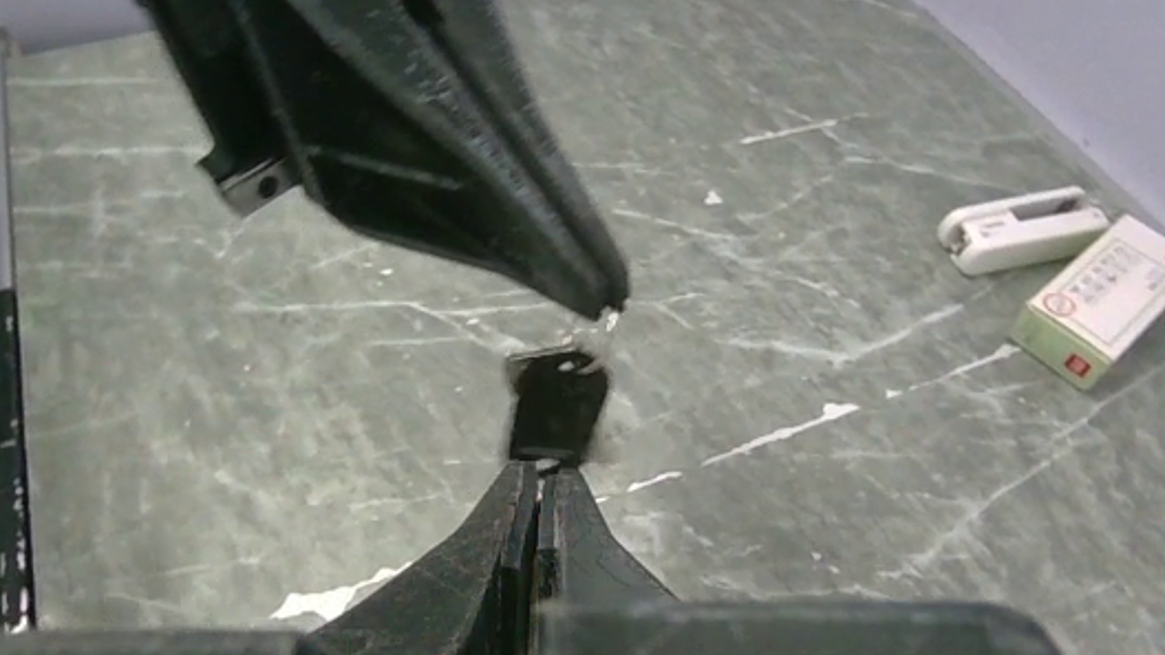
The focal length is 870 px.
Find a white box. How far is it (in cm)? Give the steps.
Location: (1119, 285)
Endpoints: (1070, 264), (1142, 332)
Span in the image = √((1142 - 1070)² + (332 - 264)²) = 99 px
Physical span ≈ 5.6 cm
Distance from the camera = focal length × physical span / span in the image = 870 × 5.6 / 99 = 49.2 cm
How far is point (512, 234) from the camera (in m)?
0.193
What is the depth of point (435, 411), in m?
0.478
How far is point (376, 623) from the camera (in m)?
0.080
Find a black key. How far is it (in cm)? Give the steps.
Location: (559, 382)
Endpoints: (517, 406), (603, 406)
Span in the image = 603 - 517 = 86 px
Physical span ≈ 2.1 cm
Distance from the camera = focal length × physical span / span in the image = 870 × 2.1 / 86 = 21.2 cm
